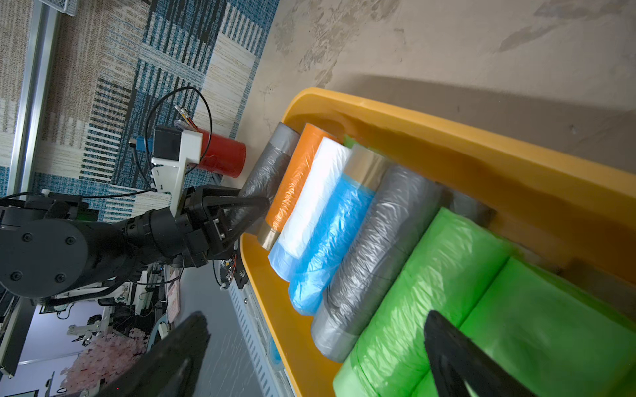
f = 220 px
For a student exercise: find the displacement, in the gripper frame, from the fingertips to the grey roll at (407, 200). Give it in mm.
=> 61 mm to the right / 20 mm up / 70 mm forward
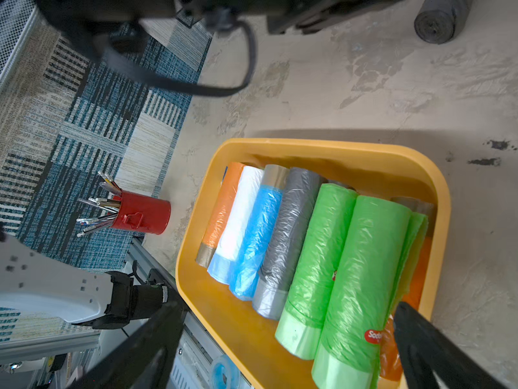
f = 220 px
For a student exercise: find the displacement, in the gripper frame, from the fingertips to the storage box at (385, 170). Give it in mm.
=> 106 mm to the right / 3 mm up / 157 mm forward
